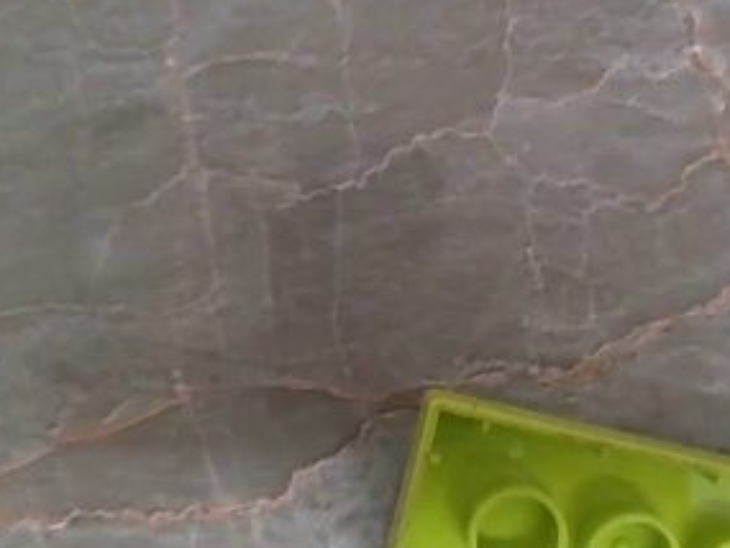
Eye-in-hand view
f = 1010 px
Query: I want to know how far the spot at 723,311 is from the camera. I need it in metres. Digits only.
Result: 0.142
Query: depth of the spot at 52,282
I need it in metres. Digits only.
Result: 0.140
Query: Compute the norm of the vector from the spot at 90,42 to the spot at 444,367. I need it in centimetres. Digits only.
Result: 6.5
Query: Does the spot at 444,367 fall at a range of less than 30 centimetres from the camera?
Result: Yes.
